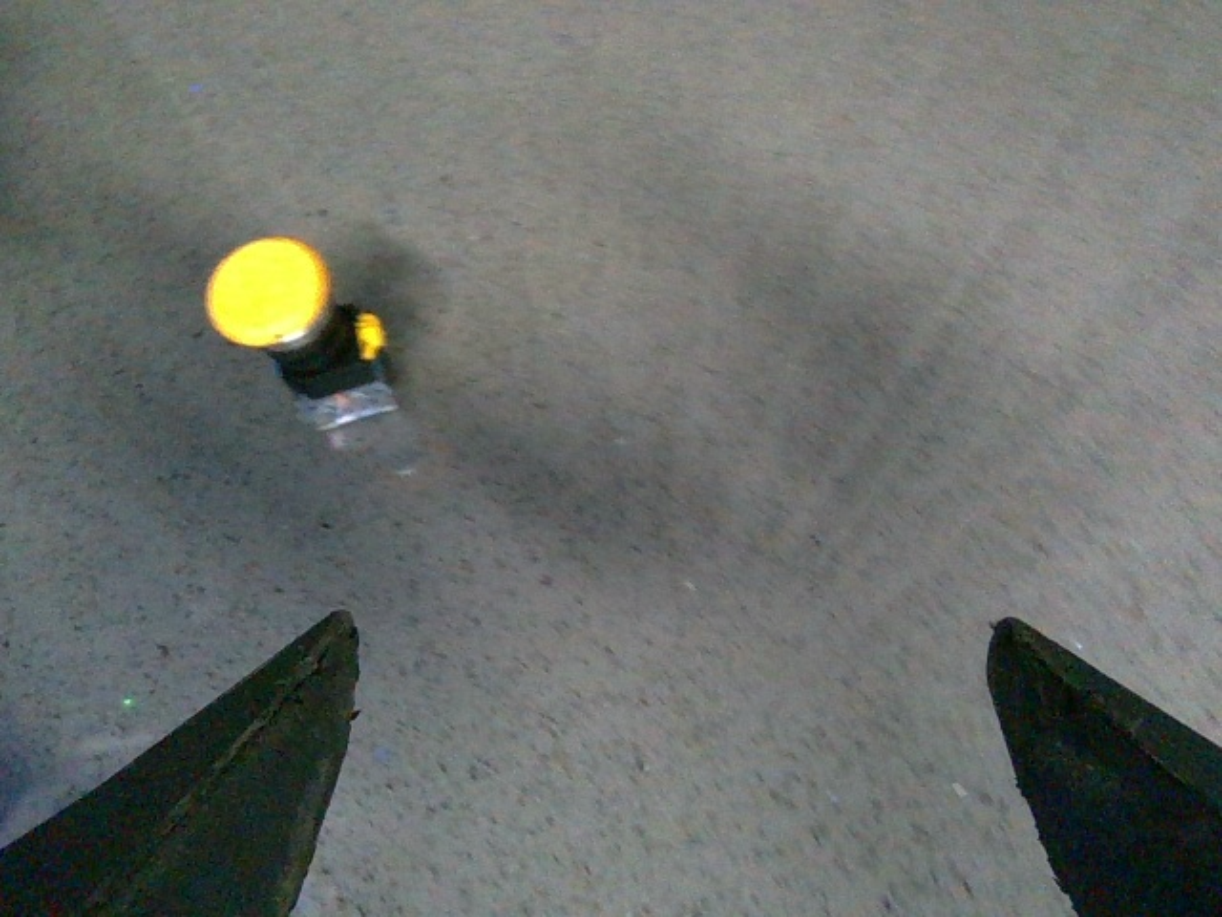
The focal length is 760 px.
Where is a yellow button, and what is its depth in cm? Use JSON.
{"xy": [270, 291], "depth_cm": 23.8}
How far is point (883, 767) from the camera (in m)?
0.242
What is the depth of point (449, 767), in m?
0.249
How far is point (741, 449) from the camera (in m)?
0.284
